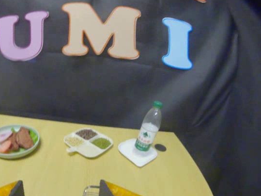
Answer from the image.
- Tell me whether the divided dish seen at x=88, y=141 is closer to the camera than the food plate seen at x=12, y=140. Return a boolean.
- False
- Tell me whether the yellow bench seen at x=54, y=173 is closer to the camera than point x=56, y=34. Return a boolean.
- True
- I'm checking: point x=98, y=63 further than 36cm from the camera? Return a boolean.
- True
